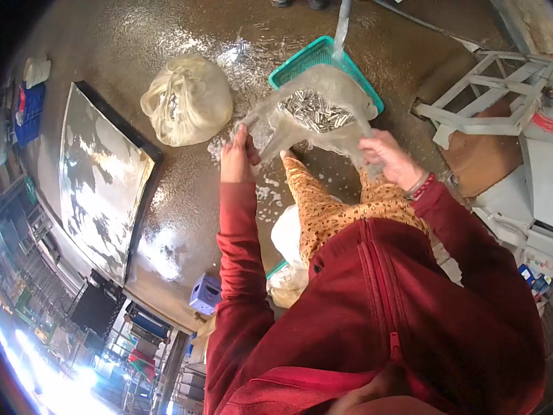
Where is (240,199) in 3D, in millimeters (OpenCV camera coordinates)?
(-56, -13, 322)

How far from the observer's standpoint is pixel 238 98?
1.051 m

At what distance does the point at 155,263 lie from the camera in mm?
1962

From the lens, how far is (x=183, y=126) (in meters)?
1.039

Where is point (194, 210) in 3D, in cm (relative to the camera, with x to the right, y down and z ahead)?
(-60.2, 1.8, 147.5)

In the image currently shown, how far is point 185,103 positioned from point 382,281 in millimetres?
1120

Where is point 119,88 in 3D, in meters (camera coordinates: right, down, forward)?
(-1.214, -0.878, 1.075)

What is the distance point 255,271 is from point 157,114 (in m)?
1.149

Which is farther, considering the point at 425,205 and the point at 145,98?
the point at 145,98

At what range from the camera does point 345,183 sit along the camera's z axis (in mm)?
1219

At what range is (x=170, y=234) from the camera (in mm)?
1634

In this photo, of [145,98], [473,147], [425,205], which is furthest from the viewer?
[145,98]

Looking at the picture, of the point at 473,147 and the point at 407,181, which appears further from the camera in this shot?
the point at 473,147

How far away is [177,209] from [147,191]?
31.9 cm

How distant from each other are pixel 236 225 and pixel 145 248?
2106 mm

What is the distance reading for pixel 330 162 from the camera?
1.161m

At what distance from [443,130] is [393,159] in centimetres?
72.1

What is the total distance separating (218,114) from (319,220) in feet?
2.724

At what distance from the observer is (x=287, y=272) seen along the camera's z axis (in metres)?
1.435

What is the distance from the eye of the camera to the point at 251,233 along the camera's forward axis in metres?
0.350

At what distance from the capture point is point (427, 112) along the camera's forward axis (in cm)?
79.0

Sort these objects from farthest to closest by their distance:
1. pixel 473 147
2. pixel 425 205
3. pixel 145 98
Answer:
pixel 145 98
pixel 473 147
pixel 425 205
